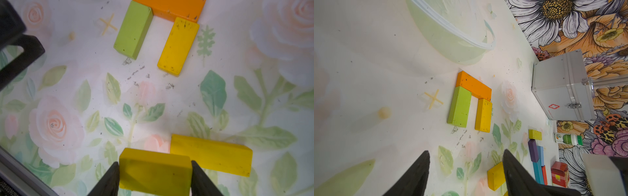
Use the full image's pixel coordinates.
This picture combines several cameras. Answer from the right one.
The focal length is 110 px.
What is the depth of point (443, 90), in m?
0.183
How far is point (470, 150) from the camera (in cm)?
20.0
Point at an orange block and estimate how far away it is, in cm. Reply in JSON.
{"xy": [473, 86], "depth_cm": 21.0}
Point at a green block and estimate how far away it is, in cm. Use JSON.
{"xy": [460, 107], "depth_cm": 18.2}
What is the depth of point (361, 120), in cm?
11.2
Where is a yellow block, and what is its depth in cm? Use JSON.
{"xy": [483, 115], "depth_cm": 21.7}
